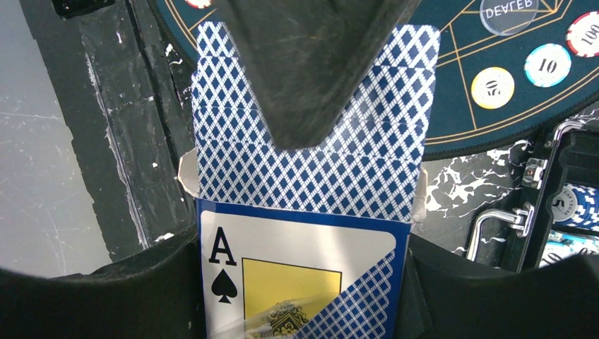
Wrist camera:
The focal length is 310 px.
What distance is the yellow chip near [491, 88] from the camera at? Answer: 30.2 cm.
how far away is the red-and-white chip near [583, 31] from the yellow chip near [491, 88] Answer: 9.2 cm.
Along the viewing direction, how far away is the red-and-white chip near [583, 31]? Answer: 28.6 cm.
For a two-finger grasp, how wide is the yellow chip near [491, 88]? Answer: 4.0 cm.
